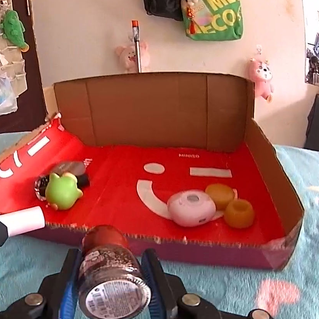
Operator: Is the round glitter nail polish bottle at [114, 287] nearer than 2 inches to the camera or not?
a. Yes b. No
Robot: b. No
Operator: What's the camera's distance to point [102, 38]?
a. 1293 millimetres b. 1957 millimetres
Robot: a. 1293 millimetres
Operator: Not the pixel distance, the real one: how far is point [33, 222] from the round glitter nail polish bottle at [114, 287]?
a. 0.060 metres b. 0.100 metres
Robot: b. 0.100 metres
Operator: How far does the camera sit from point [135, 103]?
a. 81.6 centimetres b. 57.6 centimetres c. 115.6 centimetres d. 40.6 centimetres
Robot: d. 40.6 centimetres
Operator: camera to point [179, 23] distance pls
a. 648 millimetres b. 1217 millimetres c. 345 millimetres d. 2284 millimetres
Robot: b. 1217 millimetres
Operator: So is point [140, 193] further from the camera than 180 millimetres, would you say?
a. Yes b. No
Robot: a. Yes
